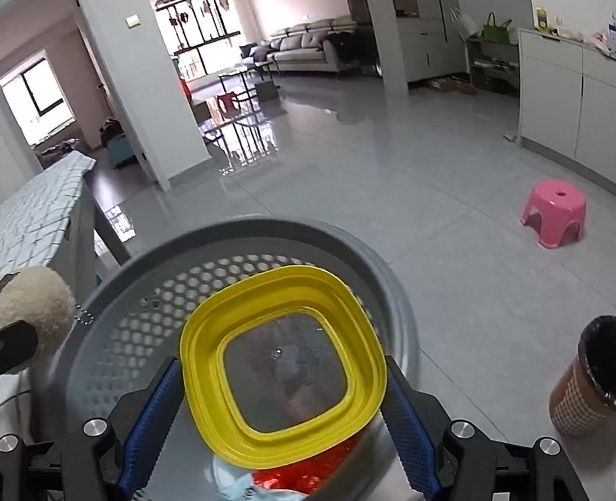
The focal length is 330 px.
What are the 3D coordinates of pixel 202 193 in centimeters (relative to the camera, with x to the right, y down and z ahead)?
(-69.4, -39.4, 207.1)

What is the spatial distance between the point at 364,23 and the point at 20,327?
460.1 cm

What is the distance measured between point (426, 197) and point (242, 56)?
19.886ft

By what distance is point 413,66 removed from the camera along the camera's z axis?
2.893 m

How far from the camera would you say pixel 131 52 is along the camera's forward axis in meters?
1.647

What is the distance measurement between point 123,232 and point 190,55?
523.6cm

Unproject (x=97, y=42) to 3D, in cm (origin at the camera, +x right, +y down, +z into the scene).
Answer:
(-131.2, -143.7, 147.8)

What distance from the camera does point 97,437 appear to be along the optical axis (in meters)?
0.058

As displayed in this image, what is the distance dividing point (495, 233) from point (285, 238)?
1289 millimetres

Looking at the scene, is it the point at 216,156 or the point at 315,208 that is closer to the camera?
the point at 315,208

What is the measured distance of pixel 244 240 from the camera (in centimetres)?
28.9

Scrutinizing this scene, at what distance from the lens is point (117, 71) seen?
5.456 ft

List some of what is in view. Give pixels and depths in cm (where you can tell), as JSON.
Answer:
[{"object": "yellow lid", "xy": [283, 368]}, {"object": "grey basket", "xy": [108, 328], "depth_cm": 24.5}]

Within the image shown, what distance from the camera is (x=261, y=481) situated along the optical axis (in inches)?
10.92

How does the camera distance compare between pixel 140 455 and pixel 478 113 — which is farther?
pixel 478 113

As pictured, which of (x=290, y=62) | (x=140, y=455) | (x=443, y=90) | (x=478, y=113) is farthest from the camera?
(x=290, y=62)

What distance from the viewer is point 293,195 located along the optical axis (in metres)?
1.770

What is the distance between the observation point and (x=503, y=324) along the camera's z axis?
923mm
